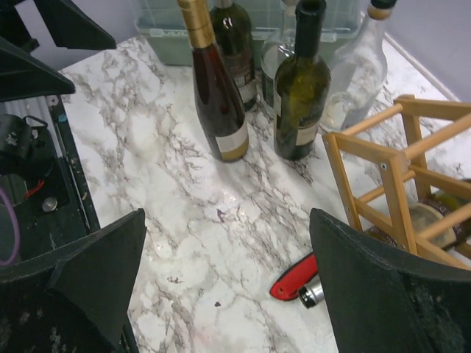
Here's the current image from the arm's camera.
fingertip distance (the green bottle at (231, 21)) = 361 mm
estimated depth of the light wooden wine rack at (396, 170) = 267 mm
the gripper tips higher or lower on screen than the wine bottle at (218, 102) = lower
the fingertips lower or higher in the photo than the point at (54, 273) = higher
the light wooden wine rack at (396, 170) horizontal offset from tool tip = 154 mm right
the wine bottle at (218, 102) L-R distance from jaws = 20 mm left
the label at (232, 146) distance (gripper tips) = 350 mm
